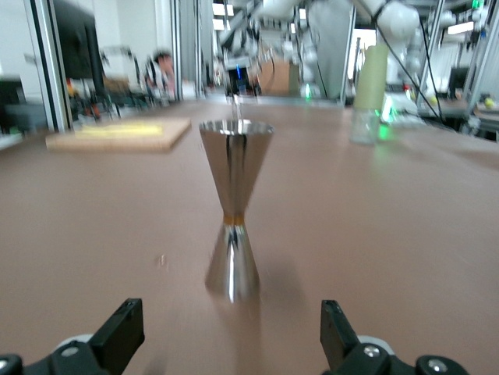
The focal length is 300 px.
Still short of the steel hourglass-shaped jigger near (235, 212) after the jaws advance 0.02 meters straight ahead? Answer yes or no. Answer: Yes
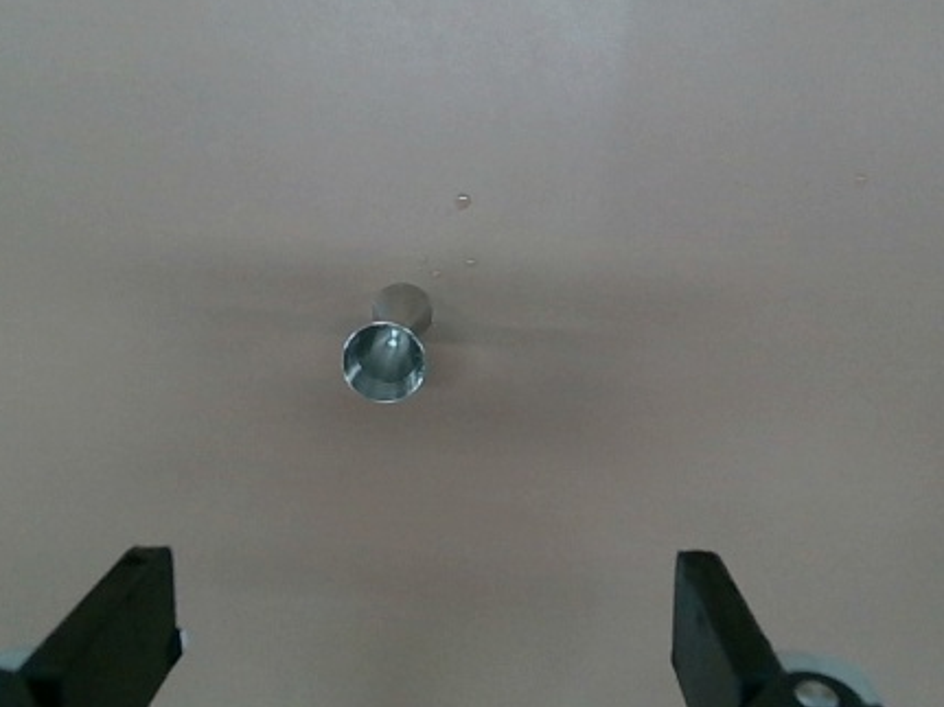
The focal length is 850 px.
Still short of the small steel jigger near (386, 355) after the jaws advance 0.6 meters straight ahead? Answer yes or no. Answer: No
